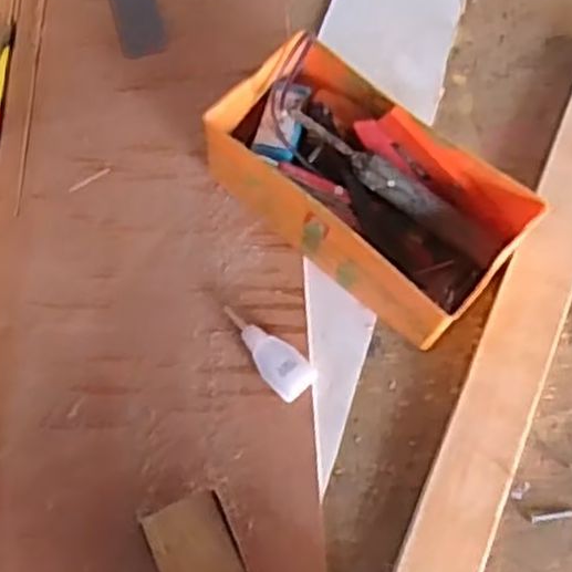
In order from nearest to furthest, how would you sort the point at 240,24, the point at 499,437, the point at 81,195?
the point at 499,437
the point at 81,195
the point at 240,24

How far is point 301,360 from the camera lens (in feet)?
2.073

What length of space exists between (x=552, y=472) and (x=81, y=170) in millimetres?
438

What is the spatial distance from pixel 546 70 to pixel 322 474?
418 millimetres

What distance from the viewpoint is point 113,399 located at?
24.67 inches

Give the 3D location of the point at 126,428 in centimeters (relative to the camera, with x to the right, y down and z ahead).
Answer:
(-11.7, 10.4, 61.8)

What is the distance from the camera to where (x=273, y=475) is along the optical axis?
0.609 m

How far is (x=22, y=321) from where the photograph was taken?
646 millimetres

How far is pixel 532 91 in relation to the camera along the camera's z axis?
757mm

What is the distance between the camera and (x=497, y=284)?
0.671 metres

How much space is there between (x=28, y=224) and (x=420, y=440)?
0.357 m

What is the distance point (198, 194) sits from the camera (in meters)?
0.700

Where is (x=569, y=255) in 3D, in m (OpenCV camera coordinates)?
(0.217, -0.025, 0.667)

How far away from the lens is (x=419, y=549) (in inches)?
23.20

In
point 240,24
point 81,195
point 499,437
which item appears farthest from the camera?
point 240,24

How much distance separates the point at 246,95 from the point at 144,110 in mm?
129

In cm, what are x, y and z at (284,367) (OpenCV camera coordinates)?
(-0.2, 6.0, 62.8)

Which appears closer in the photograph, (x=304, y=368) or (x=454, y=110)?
(x=304, y=368)

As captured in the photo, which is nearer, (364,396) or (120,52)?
(364,396)

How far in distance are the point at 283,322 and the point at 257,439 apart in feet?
0.303

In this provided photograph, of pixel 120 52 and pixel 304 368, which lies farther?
pixel 120 52

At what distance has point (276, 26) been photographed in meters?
0.777

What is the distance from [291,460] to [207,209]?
0.214 meters
